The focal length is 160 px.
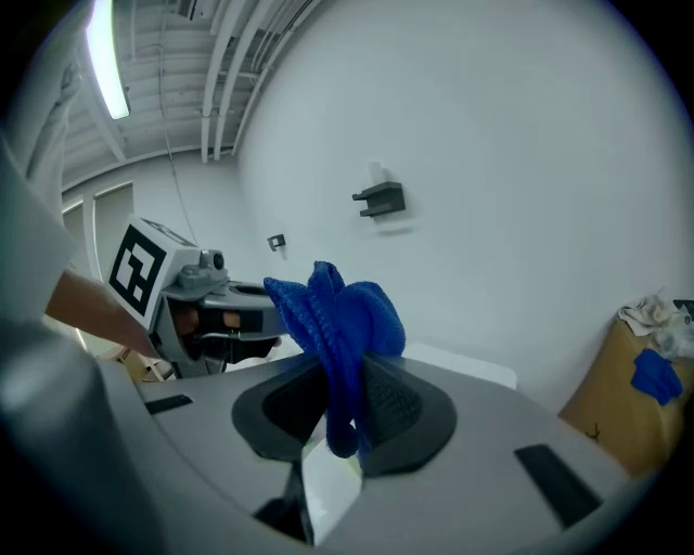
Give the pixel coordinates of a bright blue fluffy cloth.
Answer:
(344,313)

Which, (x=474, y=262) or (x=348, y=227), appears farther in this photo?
(x=348, y=227)

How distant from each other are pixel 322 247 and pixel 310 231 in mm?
146

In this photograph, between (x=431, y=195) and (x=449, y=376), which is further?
(x=431, y=195)

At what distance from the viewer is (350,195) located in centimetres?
70.1

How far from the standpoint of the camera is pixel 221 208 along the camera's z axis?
1.868 meters

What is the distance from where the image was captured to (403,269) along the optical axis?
0.635 m

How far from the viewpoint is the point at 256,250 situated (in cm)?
217.9

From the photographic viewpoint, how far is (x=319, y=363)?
8.6cm

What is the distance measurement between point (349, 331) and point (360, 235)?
68.2 cm

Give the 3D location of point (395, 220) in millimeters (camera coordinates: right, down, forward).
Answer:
(176, -209, 594)

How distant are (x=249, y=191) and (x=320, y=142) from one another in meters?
1.501

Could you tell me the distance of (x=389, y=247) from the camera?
652mm

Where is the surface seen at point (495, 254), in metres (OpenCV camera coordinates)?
(0.429, -0.063, 0.386)

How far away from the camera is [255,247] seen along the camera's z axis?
85.51 inches

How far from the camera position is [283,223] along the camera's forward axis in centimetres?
126.8

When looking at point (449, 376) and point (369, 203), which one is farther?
point (369, 203)

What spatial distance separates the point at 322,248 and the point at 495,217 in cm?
84.9
